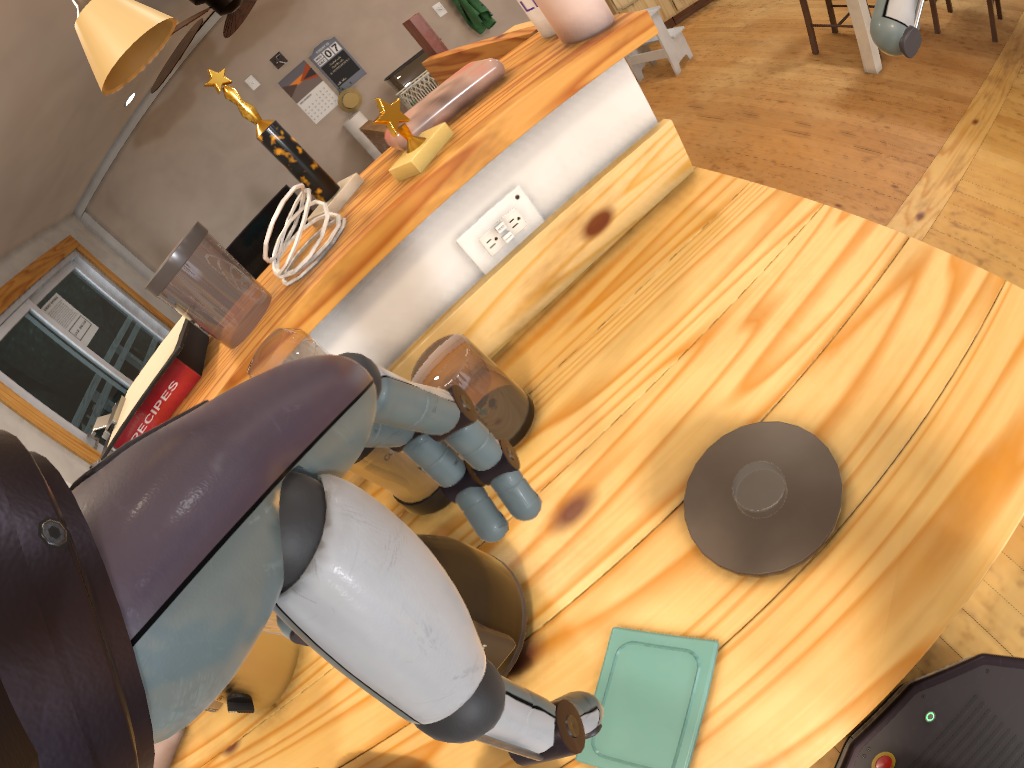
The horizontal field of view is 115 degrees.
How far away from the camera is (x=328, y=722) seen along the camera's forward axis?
0.518m

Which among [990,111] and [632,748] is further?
[990,111]

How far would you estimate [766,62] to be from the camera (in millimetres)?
2510

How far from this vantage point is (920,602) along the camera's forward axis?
28.0cm

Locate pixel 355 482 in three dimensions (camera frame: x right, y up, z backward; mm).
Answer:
(-239, -150, -746)

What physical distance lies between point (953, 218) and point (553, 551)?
1.903m

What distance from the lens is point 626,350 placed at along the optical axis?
0.608 meters

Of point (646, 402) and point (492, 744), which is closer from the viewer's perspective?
point (492, 744)

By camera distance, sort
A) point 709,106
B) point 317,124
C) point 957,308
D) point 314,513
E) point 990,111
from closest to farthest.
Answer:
point 314,513, point 957,308, point 990,111, point 709,106, point 317,124

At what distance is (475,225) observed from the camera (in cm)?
65.0

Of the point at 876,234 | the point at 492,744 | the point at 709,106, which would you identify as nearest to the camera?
the point at 492,744

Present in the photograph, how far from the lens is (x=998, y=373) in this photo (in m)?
0.320

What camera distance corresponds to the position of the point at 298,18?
2927 millimetres

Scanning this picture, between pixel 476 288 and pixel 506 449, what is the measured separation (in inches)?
20.25

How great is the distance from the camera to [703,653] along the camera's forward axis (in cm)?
35.7

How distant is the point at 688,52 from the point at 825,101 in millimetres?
1440

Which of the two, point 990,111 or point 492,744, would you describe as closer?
point 492,744

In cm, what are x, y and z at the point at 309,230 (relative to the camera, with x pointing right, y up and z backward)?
(-32.5, 24.7, -75.1)

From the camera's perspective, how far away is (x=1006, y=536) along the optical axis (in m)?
0.256

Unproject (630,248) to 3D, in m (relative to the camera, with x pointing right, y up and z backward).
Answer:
(0.173, 0.198, -0.714)

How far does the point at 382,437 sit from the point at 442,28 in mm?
4399

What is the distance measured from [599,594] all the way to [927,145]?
2.334m

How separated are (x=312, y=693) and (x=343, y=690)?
0.215 ft
